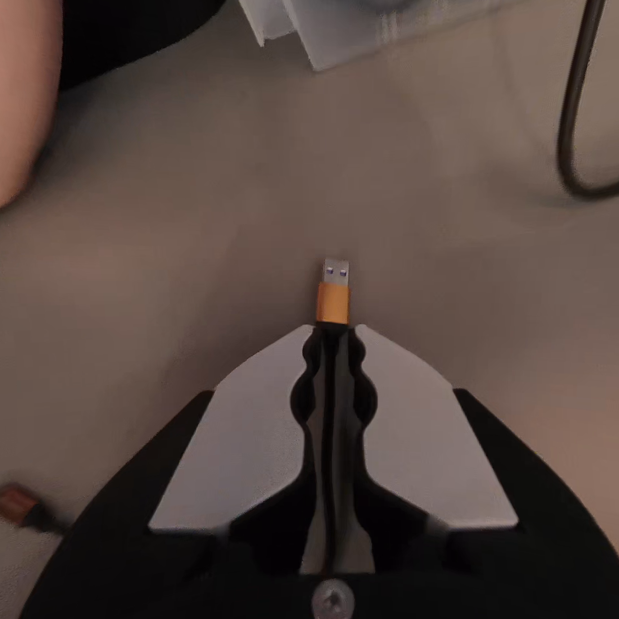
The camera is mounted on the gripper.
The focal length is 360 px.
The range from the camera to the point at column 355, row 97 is 19.0 centimetres.
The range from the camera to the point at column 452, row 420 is 8.1 centimetres.
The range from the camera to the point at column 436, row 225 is 16.0 centimetres.
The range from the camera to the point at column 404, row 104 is 18.0 centimetres.
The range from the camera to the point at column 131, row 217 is 21.3 centimetres.
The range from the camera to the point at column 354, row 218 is 17.3 centimetres.
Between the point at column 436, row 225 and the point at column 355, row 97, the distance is 8.0 centimetres.
